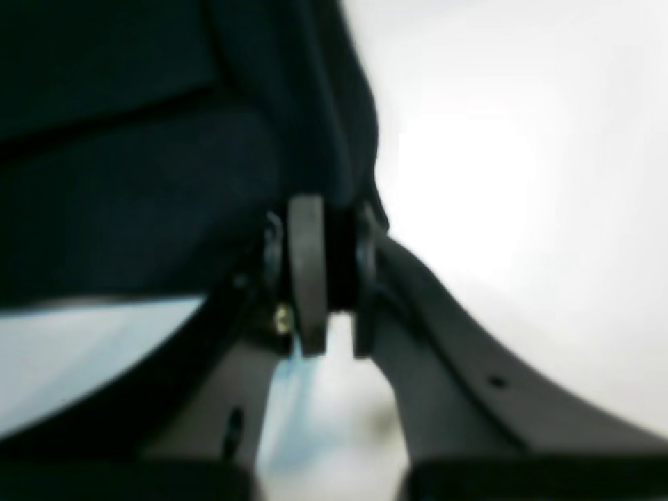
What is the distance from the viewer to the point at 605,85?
13.8cm

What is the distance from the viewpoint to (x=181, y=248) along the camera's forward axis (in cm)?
11.7

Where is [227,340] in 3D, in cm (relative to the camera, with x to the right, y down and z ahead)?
(-1.9, 1.6, 6.7)

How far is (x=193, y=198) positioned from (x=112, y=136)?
29 millimetres

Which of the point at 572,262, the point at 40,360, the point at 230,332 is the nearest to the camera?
the point at 230,332

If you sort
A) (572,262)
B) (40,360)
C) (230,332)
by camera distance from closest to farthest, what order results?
(230,332), (40,360), (572,262)

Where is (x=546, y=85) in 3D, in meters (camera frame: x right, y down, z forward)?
(0.075, -0.058, 0.134)

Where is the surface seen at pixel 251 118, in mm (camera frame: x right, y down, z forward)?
(-25, -41, 117)

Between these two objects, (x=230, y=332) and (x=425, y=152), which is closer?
(x=230, y=332)

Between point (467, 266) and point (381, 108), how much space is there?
2.41 inches

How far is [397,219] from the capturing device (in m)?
0.13

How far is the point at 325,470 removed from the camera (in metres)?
0.13

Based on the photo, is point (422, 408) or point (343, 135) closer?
point (422, 408)

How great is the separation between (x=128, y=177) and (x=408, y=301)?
0.09m

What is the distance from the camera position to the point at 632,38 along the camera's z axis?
0.455ft

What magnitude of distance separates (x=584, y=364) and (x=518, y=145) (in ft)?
0.29

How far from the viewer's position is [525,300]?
0.457 feet

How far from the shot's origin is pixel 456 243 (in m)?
0.13

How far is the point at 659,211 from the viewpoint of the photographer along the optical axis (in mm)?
148

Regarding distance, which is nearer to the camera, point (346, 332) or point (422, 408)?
point (422, 408)

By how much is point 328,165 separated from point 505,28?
0.260ft

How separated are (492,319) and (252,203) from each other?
9.4cm

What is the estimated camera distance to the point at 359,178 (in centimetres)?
11.6
